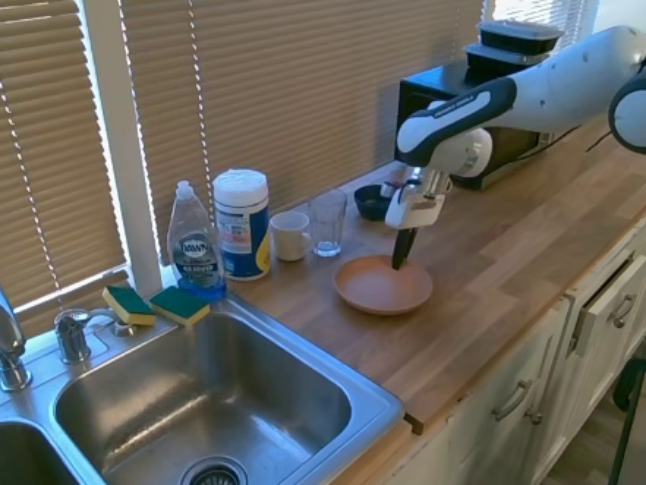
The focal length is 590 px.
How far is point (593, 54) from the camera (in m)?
0.78
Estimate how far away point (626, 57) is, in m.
0.75
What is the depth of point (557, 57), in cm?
83.7
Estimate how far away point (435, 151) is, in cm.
101.1
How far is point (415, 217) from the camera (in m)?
1.17
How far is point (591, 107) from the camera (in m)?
0.81
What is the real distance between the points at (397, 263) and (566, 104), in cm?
49.0
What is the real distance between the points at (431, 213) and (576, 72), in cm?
47.7
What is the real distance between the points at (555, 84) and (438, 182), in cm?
34.7
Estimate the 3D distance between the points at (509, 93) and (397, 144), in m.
0.23
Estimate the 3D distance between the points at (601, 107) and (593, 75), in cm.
5.4
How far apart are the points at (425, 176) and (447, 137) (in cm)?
17.9
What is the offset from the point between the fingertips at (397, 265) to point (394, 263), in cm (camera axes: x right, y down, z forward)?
-0.7, -0.6, -0.7
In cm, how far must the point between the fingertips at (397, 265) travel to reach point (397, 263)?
1.3
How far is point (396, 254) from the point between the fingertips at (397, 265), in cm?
3.0
